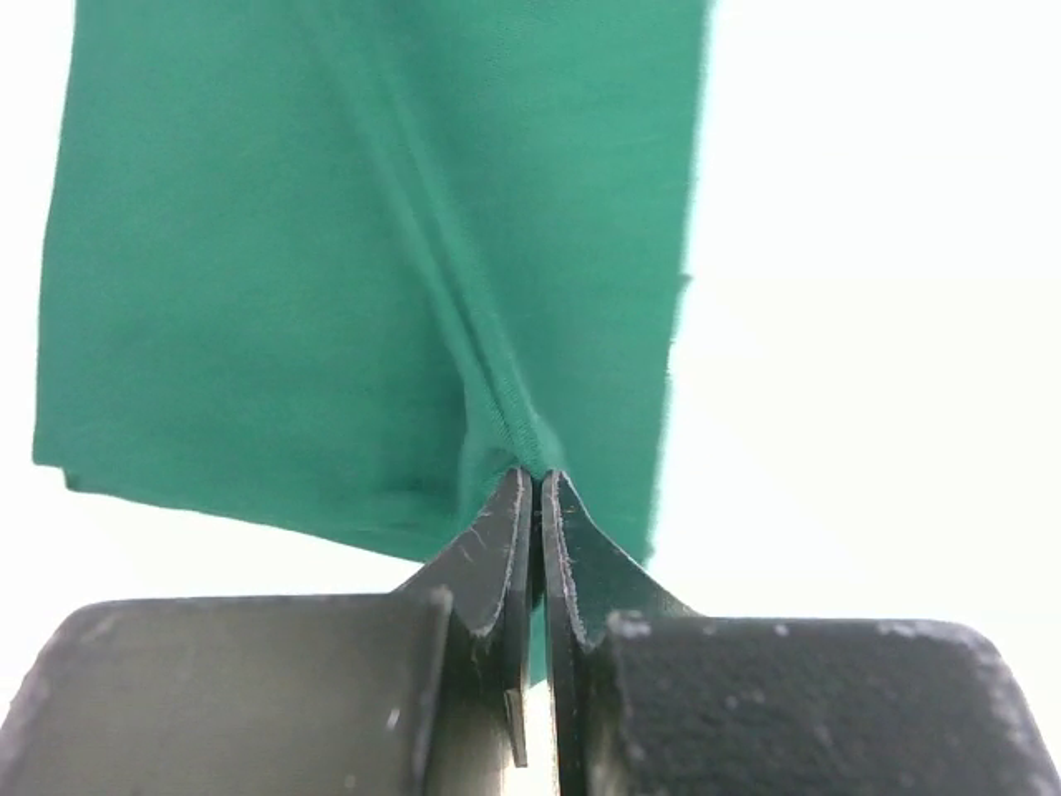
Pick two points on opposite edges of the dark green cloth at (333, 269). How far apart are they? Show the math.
Physical size: about 25.6 cm
Opposite edges: (46, 258), (679, 284)
Size in the image = sqrt((679 - 46)^2 + (284 - 258)^2) = 634 px
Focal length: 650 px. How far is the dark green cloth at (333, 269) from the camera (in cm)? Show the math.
Distance = focal length * physical size / size in the image = 650 * 25.6 / 634 = 26.2 cm
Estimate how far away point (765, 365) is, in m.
0.298
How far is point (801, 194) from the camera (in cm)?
29.5
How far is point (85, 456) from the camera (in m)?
0.268
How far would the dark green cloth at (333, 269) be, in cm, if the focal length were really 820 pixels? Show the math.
Distance = focal length * physical size / size in the image = 820 * 25.6 / 634 = 33.1 cm
